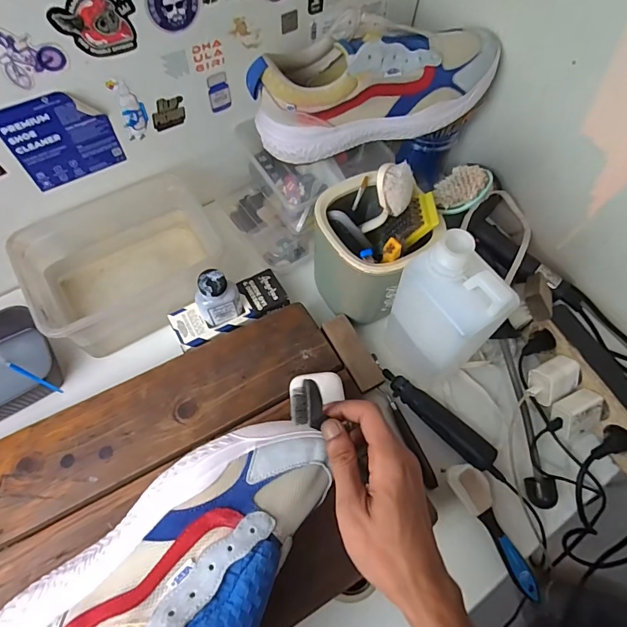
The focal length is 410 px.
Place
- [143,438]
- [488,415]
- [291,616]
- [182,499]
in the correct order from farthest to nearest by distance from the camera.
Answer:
1. [488,415]
2. [143,438]
3. [291,616]
4. [182,499]

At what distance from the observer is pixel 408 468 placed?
0.30m

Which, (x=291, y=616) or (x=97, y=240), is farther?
(x=97, y=240)

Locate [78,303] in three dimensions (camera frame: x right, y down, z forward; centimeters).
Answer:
(-29.5, -1.3, 51.9)

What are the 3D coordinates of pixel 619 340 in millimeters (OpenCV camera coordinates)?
(396, 35, 534)

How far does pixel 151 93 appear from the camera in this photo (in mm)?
450

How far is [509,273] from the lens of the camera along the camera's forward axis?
1.790 ft

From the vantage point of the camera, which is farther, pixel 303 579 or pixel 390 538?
pixel 303 579

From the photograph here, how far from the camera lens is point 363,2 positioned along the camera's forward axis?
0.51 m

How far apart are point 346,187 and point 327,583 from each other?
39.1cm

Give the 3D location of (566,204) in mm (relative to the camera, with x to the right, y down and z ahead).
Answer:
(329, -142, 536)

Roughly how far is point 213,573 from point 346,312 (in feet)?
1.01

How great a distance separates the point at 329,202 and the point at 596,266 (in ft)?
1.19

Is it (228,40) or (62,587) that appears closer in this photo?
(62,587)

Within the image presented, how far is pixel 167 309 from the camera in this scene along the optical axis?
498 millimetres

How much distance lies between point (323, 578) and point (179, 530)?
0.15 m

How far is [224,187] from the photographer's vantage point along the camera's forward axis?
59.5cm

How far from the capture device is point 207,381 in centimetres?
45.4

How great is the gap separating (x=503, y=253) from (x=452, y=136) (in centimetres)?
18.2

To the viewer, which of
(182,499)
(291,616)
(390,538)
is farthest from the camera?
(291,616)

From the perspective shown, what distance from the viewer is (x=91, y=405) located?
0.44 meters

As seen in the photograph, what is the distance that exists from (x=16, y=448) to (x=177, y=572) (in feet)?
0.81

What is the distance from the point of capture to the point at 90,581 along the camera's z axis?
293 millimetres
